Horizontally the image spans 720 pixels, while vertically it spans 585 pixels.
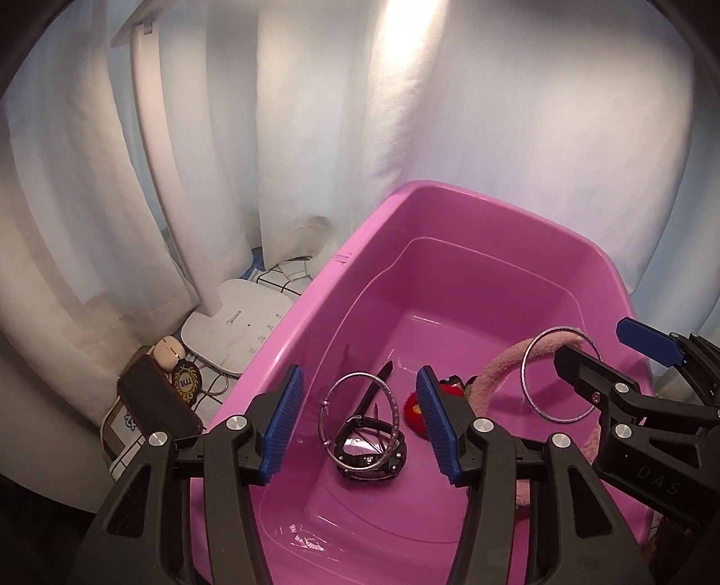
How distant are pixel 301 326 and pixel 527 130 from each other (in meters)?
0.286

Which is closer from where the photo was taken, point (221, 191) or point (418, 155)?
point (418, 155)

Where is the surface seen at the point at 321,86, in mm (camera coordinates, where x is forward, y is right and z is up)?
(240, -44, 238)

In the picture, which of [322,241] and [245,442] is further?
[322,241]

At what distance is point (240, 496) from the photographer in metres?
0.047

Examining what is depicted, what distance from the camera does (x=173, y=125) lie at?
18.6 cm

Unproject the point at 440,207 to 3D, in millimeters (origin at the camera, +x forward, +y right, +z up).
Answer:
(268, 83, 96)

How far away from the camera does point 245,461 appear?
0.062 meters

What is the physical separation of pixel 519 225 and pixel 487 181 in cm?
6.3

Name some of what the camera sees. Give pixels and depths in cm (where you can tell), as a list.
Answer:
- silver bangle (356, 419)
- dark case (158, 401): 25.8 cm
- pink tub (450, 207): 26.6 cm
- black watch (371, 455): 20.7 cm

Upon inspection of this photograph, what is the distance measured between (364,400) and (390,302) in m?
0.106

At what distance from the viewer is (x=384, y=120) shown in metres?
0.180

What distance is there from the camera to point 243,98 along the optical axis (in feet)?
0.835

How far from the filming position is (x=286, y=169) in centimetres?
30.6

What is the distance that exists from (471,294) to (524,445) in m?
0.271

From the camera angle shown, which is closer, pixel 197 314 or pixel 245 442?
pixel 245 442

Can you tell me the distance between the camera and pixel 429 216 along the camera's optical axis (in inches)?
10.87

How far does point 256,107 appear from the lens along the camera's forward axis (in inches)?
9.13
